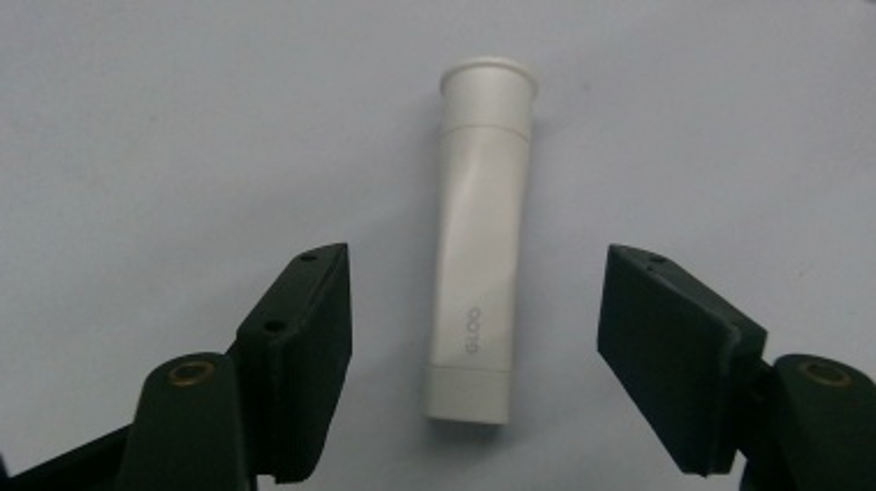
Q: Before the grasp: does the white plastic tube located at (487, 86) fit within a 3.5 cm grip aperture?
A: Yes.
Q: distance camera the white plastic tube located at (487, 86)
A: Its depth is about 12.3 cm.
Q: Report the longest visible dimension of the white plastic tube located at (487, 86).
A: My estimate is 8.7 cm.
